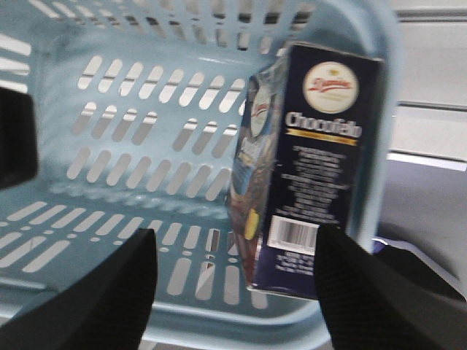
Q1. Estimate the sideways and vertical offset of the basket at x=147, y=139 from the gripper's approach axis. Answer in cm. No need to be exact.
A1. left 7 cm, down 2 cm

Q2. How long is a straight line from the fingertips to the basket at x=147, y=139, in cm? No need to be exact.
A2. 21 cm

